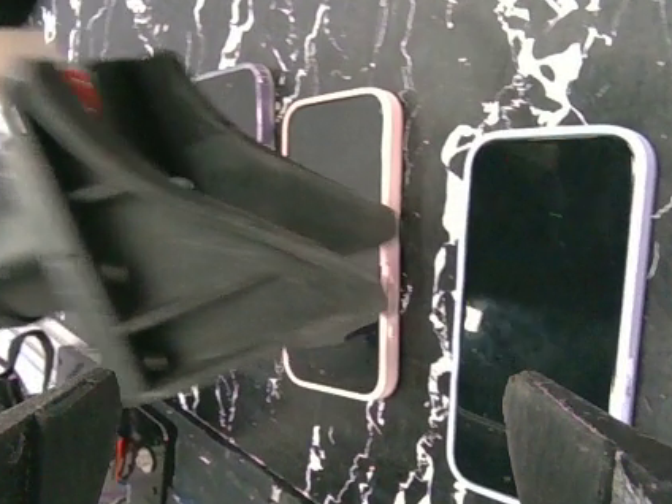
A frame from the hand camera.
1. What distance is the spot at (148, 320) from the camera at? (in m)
0.20
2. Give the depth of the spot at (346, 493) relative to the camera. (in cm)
36
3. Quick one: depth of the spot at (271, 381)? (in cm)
41
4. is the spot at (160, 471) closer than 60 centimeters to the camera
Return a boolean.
true
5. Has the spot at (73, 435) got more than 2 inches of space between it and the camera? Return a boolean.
true
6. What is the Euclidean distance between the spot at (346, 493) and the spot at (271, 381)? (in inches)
3
